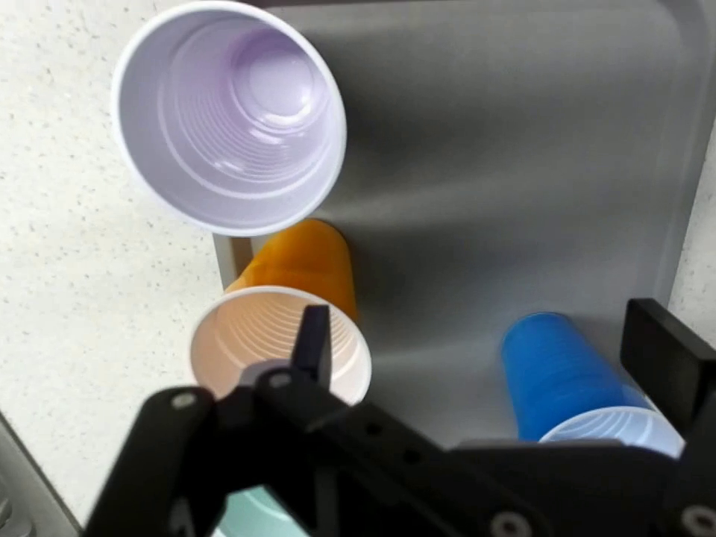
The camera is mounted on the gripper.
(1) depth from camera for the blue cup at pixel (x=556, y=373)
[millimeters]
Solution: 325 mm
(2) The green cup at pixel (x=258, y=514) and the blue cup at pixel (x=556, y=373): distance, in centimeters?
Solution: 21.5 cm
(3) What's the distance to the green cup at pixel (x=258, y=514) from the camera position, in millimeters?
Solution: 366 mm
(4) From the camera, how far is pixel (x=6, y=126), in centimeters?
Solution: 34.3 cm
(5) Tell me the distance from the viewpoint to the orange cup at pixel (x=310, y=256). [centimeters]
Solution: 30.5 cm
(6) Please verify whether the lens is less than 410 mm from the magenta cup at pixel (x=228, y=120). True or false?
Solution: true
